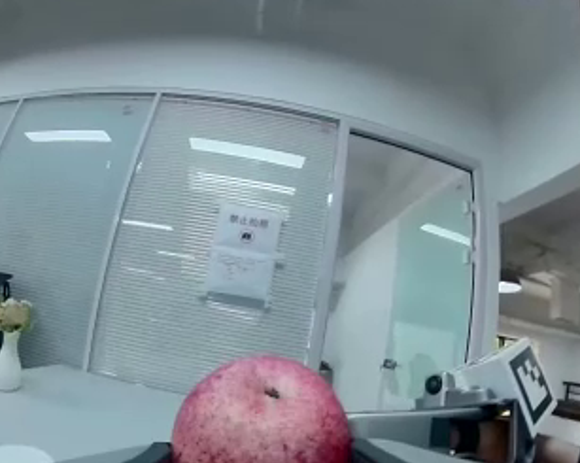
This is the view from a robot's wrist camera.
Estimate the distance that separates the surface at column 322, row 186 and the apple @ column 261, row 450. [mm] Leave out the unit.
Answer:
1569
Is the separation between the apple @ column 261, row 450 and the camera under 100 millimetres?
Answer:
yes
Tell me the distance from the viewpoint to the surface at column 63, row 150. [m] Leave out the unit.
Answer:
1.506
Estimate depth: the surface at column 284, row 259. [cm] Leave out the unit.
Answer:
142.0
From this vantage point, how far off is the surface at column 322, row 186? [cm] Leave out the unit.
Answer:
159.3
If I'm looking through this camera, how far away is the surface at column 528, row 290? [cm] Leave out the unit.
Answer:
314.4
